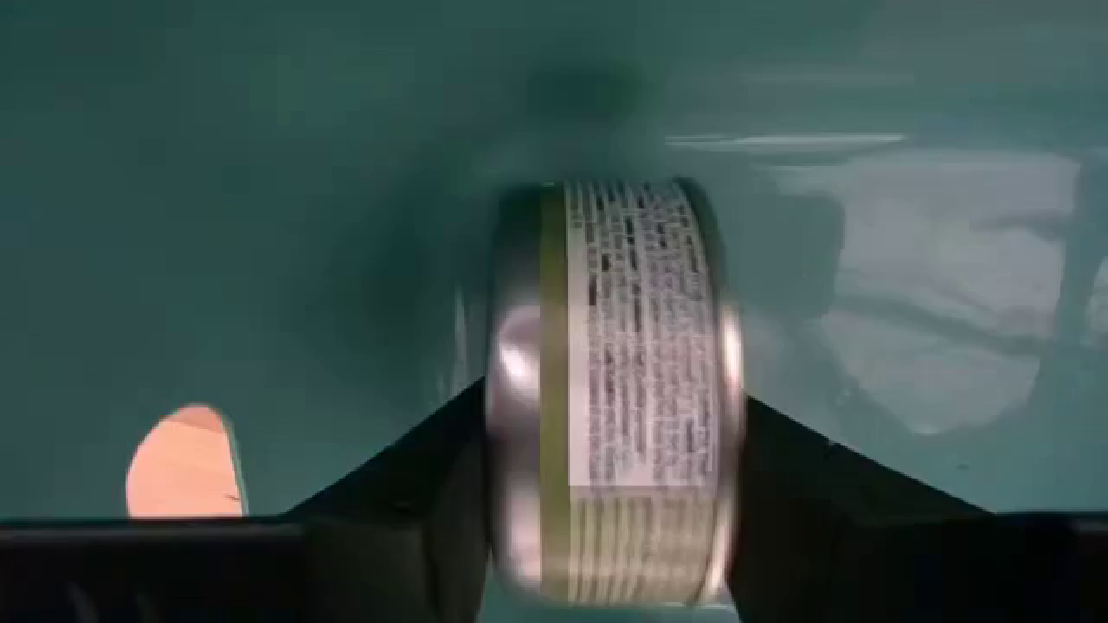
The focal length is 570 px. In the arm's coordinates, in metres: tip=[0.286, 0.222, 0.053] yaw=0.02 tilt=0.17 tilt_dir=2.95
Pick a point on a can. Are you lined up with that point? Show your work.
Can: at (605, 390)
Where the gripper would land: (603, 408)
Offset right in the picture ≈ 0.001 m
Offset up in the picture ≈ 0.019 m
Picture right, in the arm's axes = (cos(yaw), sin(yaw)) = (cos(0.02), sin(0.02)) = (1.000, 0.020)
Picture up, in the arm's axes = (-sin(yaw), cos(yaw)) = (-0.020, 1.000)
Move = offset right × picture right + offset up × picture up = 0.001 × (1.000, 0.020) + 0.019 × (-0.020, 1.000) = (0.001, 0.019) m
New position = tip + move = (0.286, 0.222) + (0.001, 0.019) = (0.287, 0.241) m
Length of the move = √(0.001² + 0.019²) = 0.019 m
Lined up (within 0.02 m)? 0.019 < 0.02, so yes
